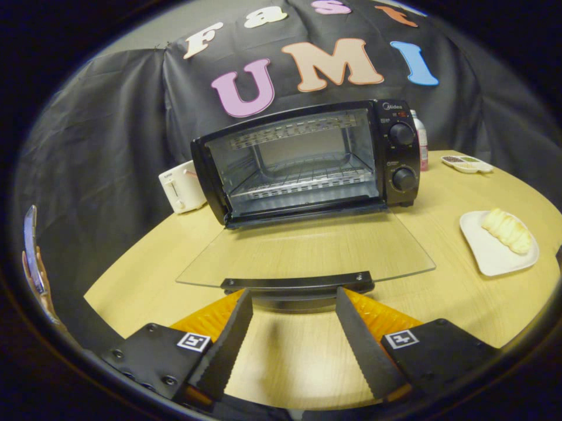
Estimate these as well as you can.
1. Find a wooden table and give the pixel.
(446,292)
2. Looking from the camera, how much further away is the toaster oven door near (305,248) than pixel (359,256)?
0.042 metres
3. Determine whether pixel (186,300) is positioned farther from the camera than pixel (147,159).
no
